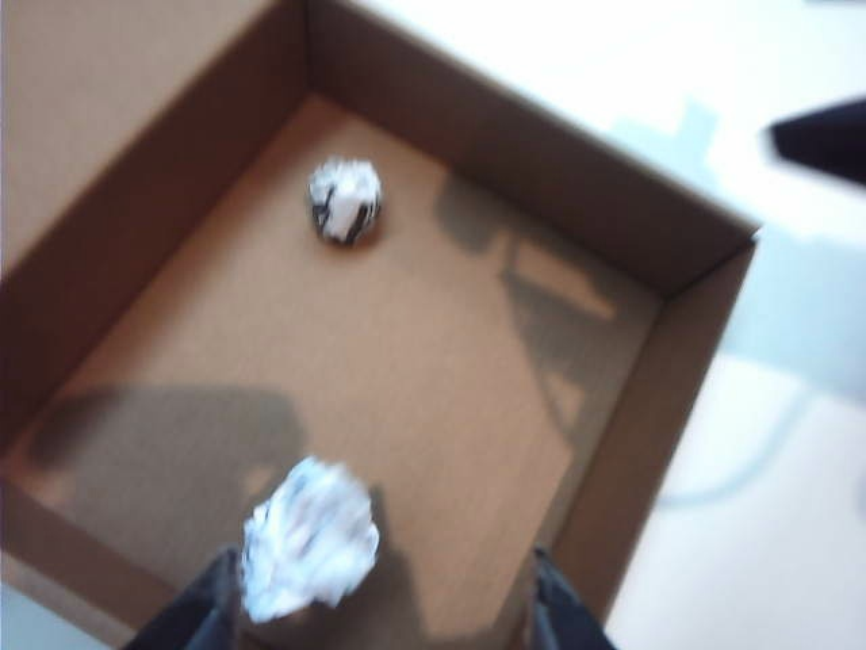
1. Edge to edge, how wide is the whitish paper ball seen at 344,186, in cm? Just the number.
2.7
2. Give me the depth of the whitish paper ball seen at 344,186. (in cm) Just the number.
23.7
